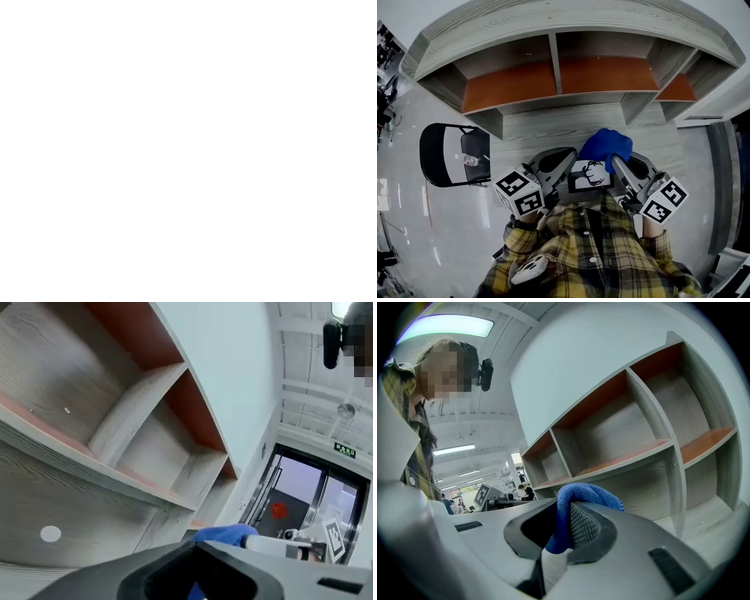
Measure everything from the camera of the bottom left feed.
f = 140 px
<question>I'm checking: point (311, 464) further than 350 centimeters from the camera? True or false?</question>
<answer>False</answer>
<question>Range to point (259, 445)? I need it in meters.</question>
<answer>About 1.485 meters from the camera.</answer>
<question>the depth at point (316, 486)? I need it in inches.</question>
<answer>Maybe 72.2 inches.</answer>
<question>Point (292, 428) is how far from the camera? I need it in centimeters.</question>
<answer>The depth is 189.9 centimeters.</answer>
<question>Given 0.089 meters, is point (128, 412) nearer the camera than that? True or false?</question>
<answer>False</answer>
